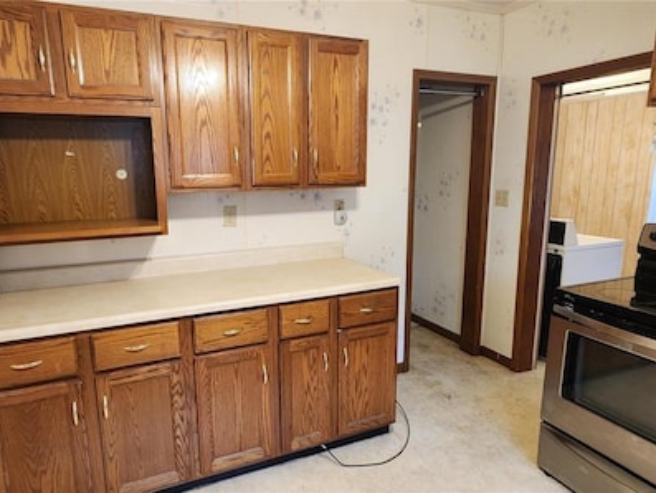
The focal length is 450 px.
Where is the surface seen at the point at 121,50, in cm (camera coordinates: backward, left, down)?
(-179, 86, -81)

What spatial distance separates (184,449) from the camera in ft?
6.23

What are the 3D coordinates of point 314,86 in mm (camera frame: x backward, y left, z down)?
(-2197, 71, -787)

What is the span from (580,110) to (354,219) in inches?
134

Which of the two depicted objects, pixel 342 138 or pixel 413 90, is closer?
pixel 342 138

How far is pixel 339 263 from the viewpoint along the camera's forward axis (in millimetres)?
2587

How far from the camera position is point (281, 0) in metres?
2.41

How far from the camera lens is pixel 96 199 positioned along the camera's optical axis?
6.89ft

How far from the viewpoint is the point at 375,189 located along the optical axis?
2855mm

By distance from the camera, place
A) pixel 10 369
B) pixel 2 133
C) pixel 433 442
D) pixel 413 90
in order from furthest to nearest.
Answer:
1. pixel 413 90
2. pixel 433 442
3. pixel 2 133
4. pixel 10 369

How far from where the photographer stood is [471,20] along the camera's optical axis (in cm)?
297

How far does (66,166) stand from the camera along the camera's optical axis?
6.61ft

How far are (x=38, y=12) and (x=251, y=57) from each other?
86cm

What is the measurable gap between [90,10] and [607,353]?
7.99ft

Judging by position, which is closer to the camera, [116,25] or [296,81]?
[116,25]

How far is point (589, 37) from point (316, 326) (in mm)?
2179

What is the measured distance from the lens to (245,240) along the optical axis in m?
2.50

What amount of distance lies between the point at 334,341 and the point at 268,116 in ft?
3.70

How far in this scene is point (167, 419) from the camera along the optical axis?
184cm

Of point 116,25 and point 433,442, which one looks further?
point 433,442

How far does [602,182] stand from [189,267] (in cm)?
428

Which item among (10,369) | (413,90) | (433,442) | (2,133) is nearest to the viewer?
(10,369)

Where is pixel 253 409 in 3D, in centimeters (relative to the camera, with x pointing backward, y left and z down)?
(-202, 34, 74)
